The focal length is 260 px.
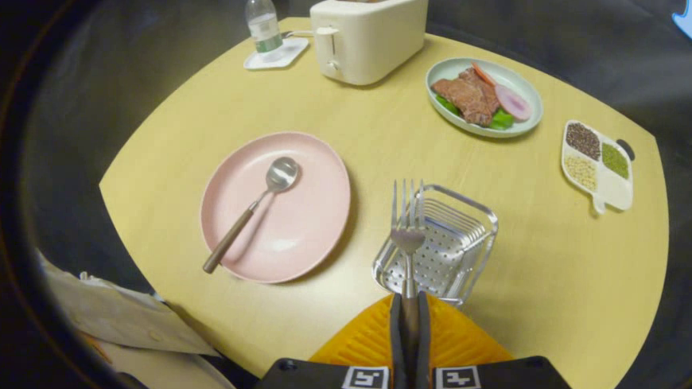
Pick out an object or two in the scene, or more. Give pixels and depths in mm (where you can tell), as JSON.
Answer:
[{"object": "coaster", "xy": [274, 59], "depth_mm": 507}, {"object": "spoon", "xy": [254, 210], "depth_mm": 321}, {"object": "fork", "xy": [407, 227]}, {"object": "wire cutlery holder", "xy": [449, 248]}, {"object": "pink plate", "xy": [297, 224], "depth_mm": 322}, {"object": "round wooden table", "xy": [576, 271], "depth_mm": 224}]

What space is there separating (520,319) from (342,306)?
21.3cm

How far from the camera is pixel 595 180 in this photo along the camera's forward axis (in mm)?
250

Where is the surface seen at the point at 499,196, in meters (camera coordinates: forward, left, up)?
(0.293, -0.196, -0.002)

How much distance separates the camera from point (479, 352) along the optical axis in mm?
72

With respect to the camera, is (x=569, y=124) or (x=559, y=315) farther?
(x=569, y=124)

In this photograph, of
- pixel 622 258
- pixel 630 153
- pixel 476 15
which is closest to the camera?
pixel 622 258

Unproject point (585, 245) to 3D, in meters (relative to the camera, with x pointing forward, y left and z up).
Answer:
(0.234, -0.314, -0.083)

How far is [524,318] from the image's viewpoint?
0.219m

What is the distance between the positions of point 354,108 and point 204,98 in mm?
391

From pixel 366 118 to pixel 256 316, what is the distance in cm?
35.9

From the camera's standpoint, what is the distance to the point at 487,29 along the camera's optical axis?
441 mm

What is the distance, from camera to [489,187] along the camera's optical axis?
11.90 inches

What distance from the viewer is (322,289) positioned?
28.8 cm

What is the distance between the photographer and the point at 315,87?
445 millimetres

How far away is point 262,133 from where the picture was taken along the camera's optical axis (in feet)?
1.356

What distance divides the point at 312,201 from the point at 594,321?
432mm

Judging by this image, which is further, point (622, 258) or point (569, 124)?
point (569, 124)
